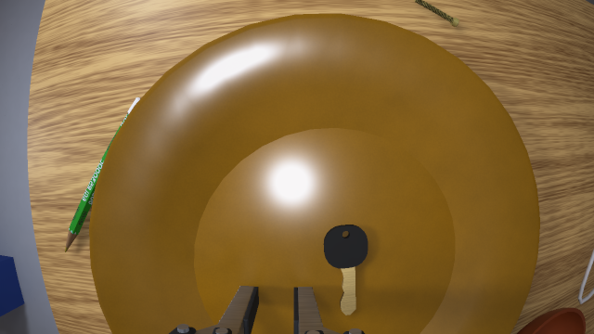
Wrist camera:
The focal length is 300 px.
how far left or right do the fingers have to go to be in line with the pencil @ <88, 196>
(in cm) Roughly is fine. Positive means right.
-11
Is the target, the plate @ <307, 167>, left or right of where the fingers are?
right
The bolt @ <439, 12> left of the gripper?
no
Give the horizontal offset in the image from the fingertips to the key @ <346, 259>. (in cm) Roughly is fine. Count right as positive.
4
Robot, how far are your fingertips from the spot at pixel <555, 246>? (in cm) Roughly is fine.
21
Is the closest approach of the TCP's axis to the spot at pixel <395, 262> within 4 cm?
no
